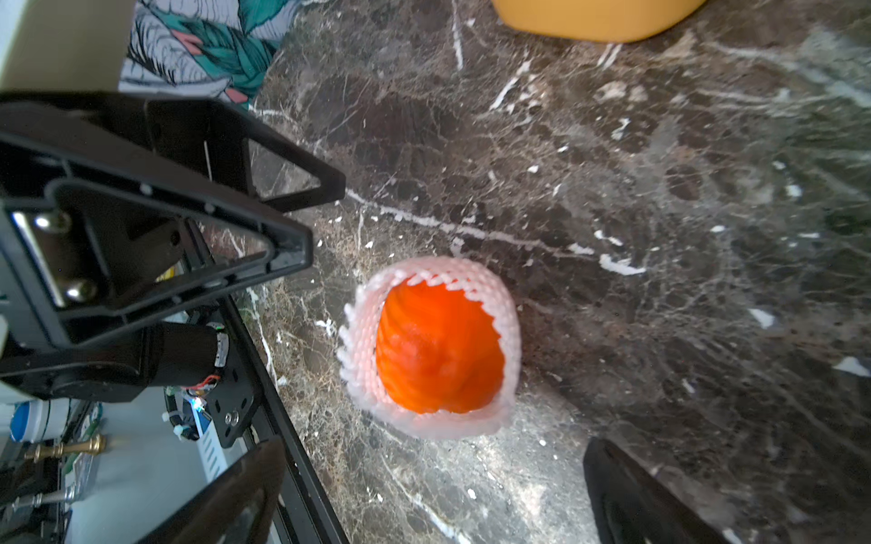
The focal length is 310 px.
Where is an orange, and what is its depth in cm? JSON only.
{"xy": [440, 359], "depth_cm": 13.9}
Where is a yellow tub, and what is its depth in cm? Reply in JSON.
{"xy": [582, 19], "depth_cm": 17.6}
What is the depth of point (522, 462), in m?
0.170
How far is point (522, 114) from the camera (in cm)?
21.4
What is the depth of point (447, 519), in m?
0.186
